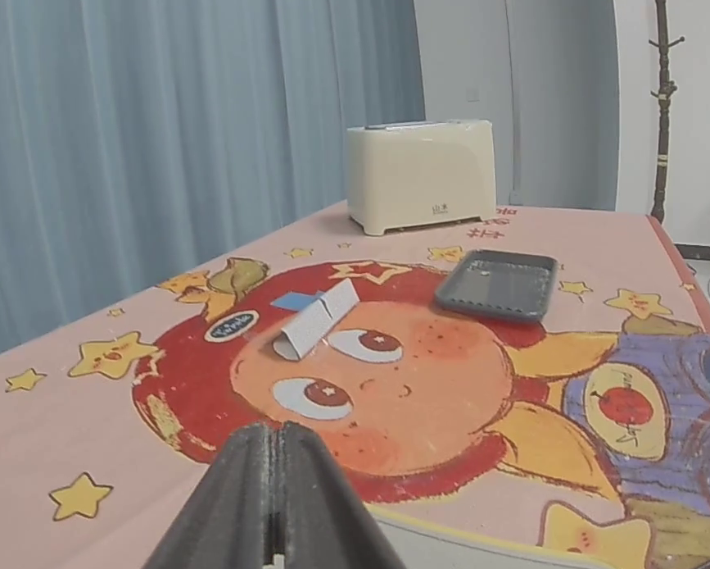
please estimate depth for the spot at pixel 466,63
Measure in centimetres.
About 253.6 centimetres.
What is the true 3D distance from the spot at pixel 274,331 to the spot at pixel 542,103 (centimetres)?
Roughly 266.2 centimetres in a straight line.
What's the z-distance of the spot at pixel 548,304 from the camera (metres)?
Roughly 0.397 metres.
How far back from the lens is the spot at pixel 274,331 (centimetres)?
38.6 centimetres.
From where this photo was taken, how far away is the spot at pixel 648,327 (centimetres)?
About 35.6 centimetres from the camera.
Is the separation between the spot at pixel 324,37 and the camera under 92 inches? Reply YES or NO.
YES
